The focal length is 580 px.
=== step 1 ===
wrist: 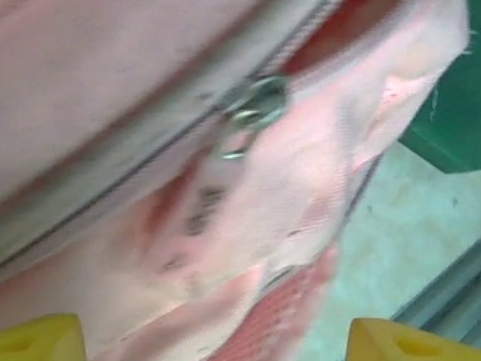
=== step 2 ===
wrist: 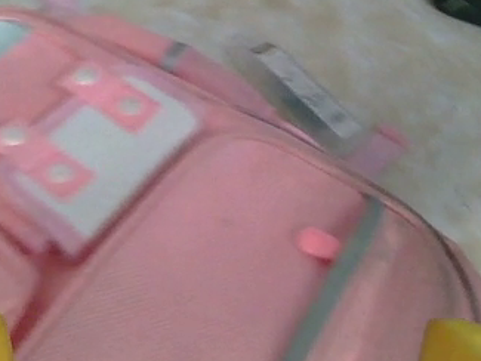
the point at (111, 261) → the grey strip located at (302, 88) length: 11.0 inches
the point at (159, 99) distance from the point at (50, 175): 3.1 inches
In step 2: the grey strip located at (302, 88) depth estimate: 19.3 inches
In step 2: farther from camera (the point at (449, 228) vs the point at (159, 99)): The point at (449, 228)
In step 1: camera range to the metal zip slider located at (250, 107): 3.7 inches
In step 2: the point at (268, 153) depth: 12.3 inches
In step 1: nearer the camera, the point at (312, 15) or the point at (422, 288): The point at (312, 15)
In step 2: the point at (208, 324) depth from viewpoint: 9.8 inches
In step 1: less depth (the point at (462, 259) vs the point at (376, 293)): The point at (376, 293)
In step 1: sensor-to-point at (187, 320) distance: 4.7 inches
